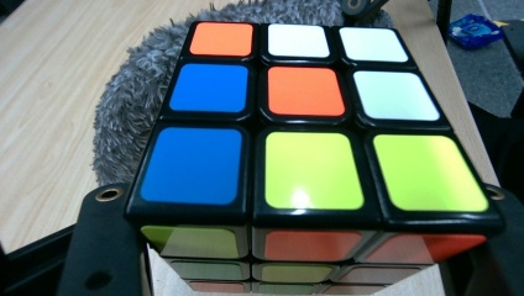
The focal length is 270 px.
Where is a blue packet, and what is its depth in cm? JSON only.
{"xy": [475, 31], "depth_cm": 109.5}
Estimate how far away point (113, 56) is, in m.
0.321
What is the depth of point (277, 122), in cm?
6.3
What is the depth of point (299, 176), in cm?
5.5
